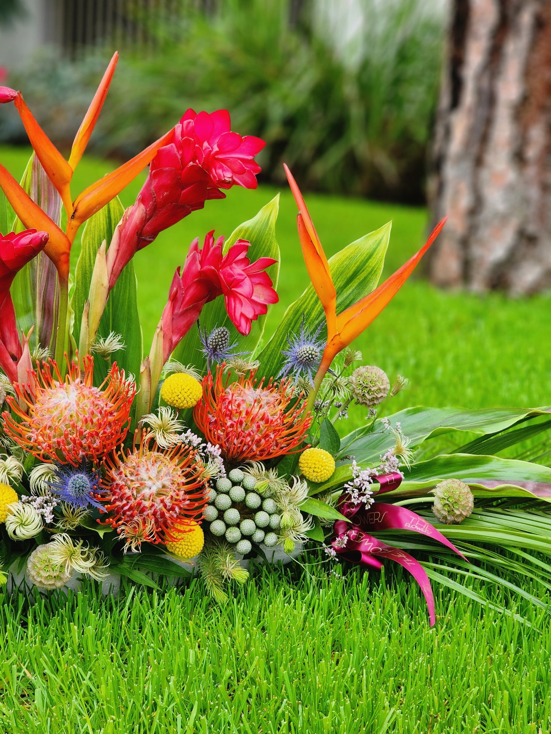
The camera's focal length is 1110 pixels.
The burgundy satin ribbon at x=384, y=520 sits 1062 mm from the camera.
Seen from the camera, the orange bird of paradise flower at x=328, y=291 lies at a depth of 992 mm.
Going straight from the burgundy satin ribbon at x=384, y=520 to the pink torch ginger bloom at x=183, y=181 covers 372 mm.
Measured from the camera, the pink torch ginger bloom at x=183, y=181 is 968 mm away.
